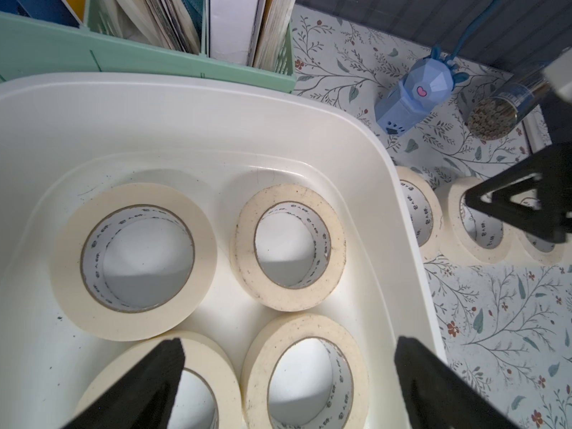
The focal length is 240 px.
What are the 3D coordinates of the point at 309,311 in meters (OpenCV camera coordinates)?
(0.025, 0.098, 0.262)

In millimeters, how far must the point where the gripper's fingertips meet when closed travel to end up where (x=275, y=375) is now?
170

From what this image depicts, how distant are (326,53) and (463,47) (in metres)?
0.347

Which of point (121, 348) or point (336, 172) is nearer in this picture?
point (121, 348)

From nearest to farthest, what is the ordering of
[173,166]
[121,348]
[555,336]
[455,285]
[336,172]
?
[121,348] → [173,166] → [336,172] → [455,285] → [555,336]

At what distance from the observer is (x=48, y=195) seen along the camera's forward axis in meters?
0.215

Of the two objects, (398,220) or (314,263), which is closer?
(398,220)

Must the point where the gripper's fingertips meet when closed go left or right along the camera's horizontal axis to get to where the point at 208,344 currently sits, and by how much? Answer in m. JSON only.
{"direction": "left", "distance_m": 0.065}

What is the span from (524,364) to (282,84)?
465mm

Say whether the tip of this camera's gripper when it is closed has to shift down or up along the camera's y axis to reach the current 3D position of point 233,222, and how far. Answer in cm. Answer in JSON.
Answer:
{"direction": "up", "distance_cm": 4.2}

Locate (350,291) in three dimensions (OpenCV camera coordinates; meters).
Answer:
(0.076, 0.085, 0.282)

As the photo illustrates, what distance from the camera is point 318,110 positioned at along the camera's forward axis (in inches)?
8.65

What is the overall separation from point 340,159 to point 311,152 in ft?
0.108

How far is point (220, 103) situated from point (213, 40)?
0.268ft

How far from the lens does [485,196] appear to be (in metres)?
0.250

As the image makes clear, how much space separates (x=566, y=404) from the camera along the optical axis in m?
0.335

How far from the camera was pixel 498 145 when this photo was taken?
44.5 cm

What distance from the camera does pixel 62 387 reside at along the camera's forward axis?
187 millimetres

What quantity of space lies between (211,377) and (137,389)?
0.142 metres

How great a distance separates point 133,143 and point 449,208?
37.5cm

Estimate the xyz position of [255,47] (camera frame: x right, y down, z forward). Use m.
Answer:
(-0.031, -0.158, 0.243)

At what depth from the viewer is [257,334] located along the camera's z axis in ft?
0.788

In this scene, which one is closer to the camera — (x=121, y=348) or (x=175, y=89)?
(x=175, y=89)

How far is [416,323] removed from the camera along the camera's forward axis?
0.218 m

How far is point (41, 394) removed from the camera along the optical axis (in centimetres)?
18.3

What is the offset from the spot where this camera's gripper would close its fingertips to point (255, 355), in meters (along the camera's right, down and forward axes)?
(-0.027, 0.065, 0.115)

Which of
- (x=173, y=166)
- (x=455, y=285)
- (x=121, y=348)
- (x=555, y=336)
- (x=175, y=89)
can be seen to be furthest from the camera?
(x=555, y=336)
